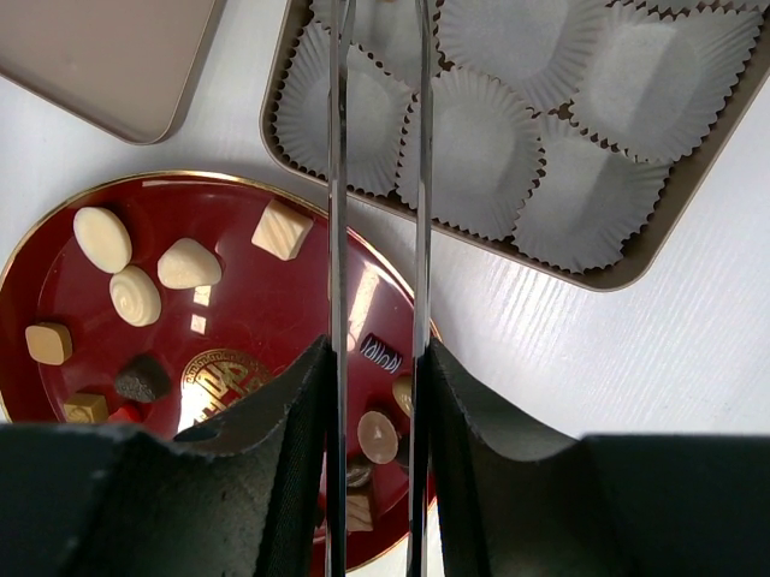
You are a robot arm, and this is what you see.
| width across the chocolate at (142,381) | 2.9cm |
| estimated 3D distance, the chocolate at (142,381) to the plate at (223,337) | 6.0cm |
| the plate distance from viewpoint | 30.1cm |
